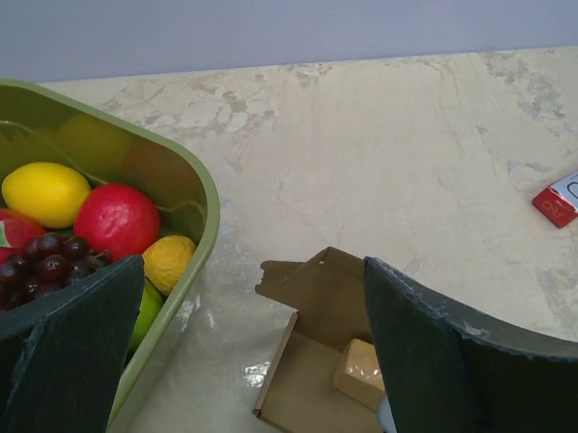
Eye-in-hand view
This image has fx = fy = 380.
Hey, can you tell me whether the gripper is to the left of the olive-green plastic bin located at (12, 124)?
No

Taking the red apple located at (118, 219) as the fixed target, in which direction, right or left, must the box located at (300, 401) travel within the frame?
Left

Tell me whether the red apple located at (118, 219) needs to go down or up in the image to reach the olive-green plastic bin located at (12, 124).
Up

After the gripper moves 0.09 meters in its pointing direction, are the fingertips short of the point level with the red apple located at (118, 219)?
Yes

